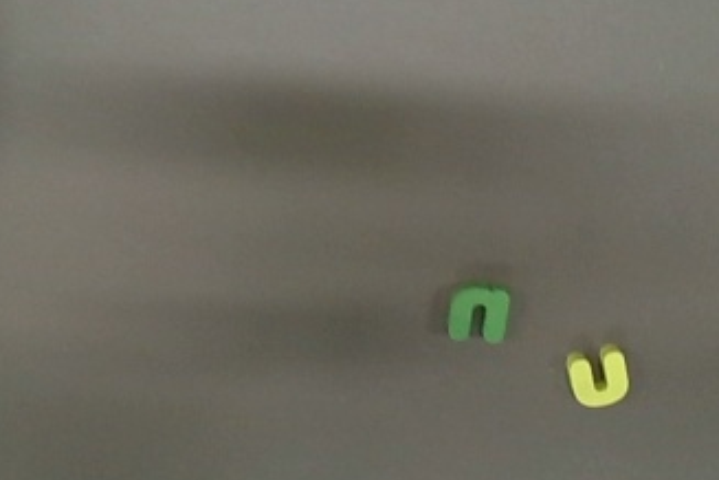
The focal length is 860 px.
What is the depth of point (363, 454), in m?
0.38
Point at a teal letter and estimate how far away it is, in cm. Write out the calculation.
Position in the image: (471, 298)
Edge pixels: (449, 311), (506, 315)
Apparent span = √((506 - 449)² + (315 - 311)²) = 57 px
Physical span ≈ 2.4 cm
Distance = focal length × physical span / apparent span = 860 × 2.4 / 57 = 36.2 cm
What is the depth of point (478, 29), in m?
0.32
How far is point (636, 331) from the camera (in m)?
0.36
